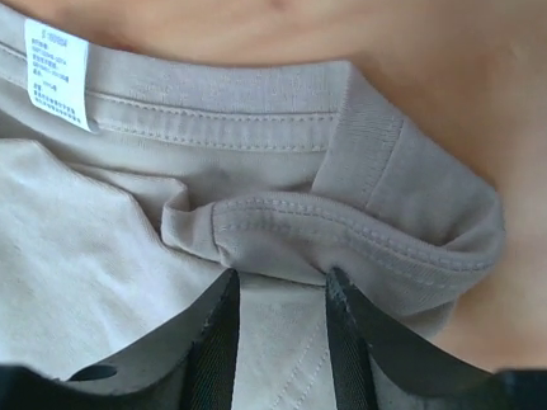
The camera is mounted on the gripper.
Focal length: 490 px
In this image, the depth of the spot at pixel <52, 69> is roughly 16.4 cm.
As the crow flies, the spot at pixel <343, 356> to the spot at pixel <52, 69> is 13.2 cm.
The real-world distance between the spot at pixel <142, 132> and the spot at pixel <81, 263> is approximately 5.8 cm.
